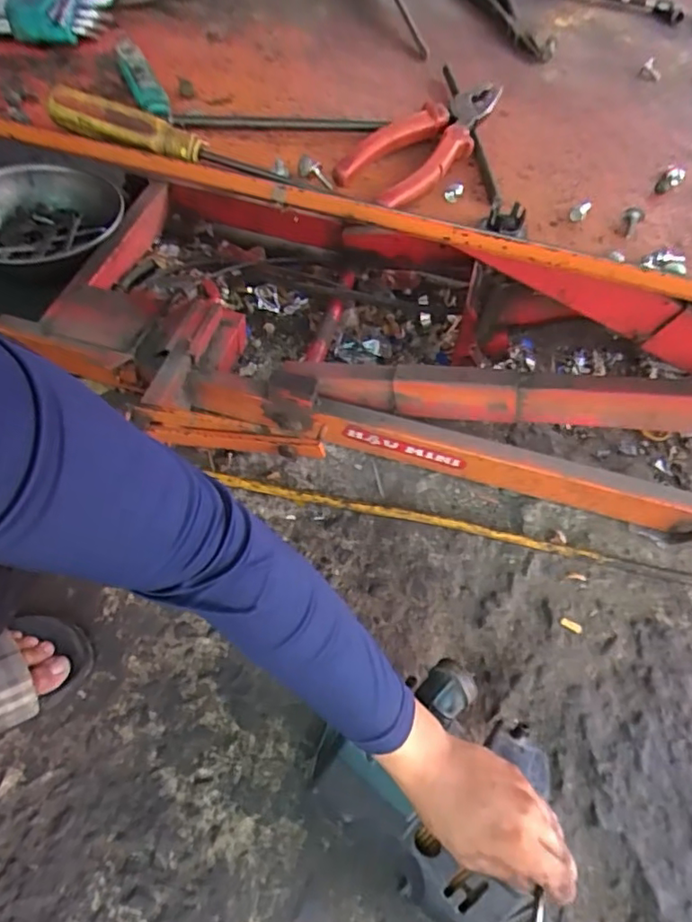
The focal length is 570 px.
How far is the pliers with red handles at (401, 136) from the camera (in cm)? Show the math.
Edge pixels: (344, 188), (497, 86)
Real size ≈ 14.2 cm
Size in pixels = sqrt((497 - 344)^2 + (188 - 86)^2) = 184 px
Depth = focal length * real size / size in pixels = 570 * 14.2 / 184 = 44.0 cm
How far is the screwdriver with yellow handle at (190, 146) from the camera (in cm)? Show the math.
Edge pixels: (48, 107), (303, 184)
Real size ≈ 18.9 cm
Size in pixels = sqrt((303 - 48)^2 + (184 - 107)^2) = 266 px
Depth = focal length * real size / size in pixels = 570 * 18.9 / 266 = 40.5 cm
